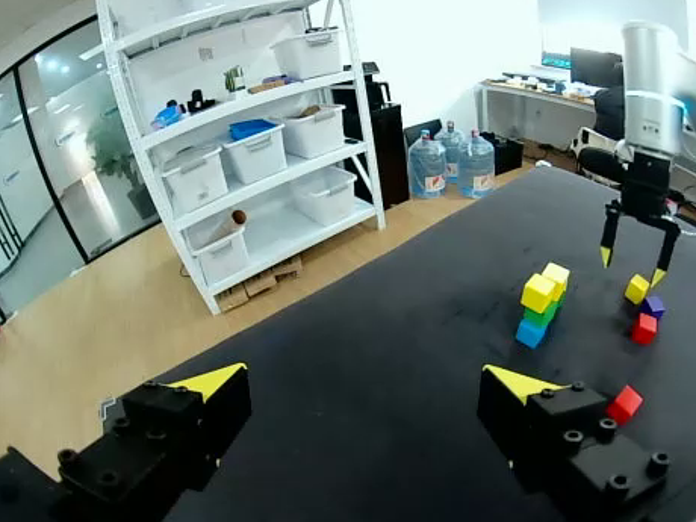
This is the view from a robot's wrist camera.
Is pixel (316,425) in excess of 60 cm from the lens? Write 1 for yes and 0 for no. 0
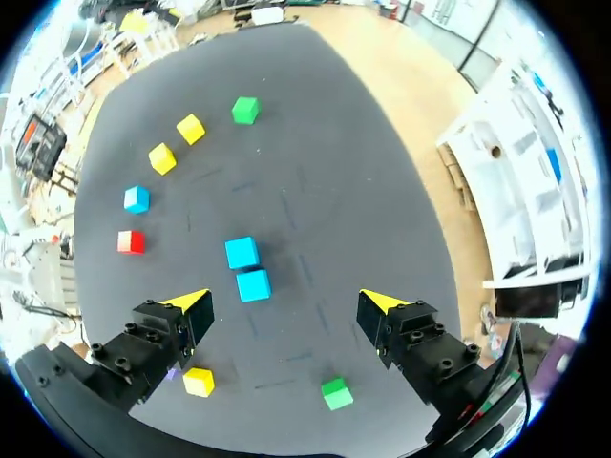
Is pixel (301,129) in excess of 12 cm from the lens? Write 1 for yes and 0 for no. 1
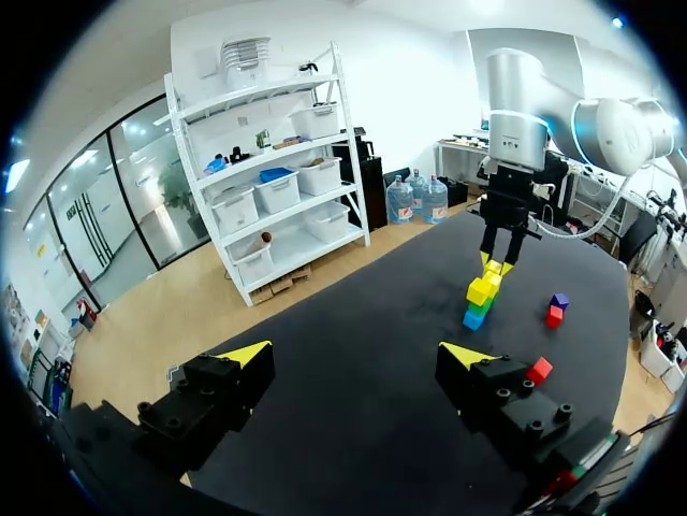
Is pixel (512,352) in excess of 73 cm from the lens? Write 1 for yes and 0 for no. 0
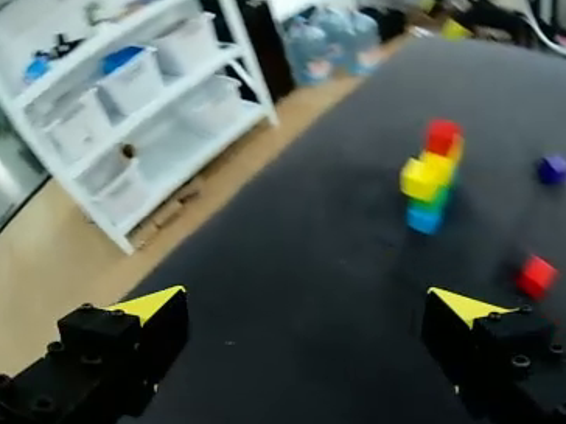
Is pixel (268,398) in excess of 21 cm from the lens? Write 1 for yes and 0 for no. 1
